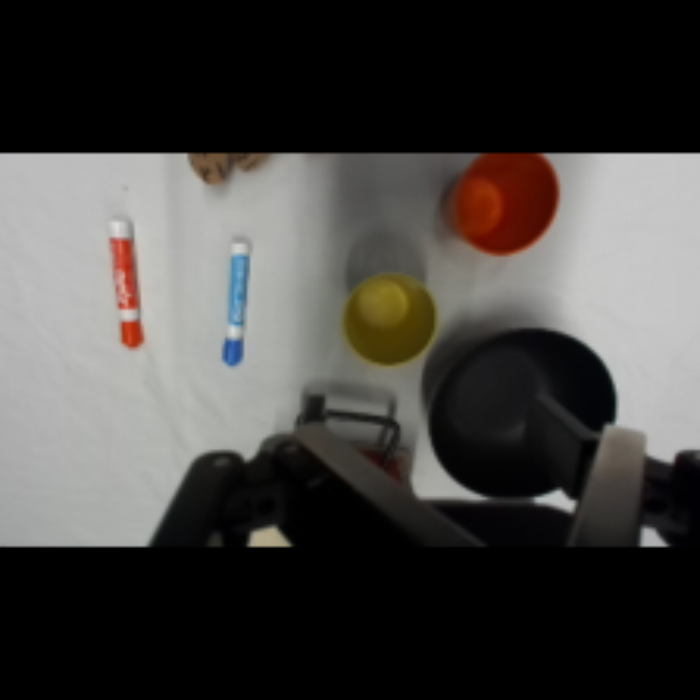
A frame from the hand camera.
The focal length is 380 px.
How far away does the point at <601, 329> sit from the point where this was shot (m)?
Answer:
roughly 0.396 meters
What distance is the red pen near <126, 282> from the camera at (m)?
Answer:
roughly 0.357 meters
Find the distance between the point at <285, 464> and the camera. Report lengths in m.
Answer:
roughly 0.101 meters
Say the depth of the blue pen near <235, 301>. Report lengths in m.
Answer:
roughly 0.364 meters
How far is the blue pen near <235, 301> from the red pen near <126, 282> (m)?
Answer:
roughly 0.103 meters
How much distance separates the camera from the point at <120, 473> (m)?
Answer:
roughly 0.425 meters
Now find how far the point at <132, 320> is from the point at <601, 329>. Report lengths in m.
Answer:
roughly 0.476 meters
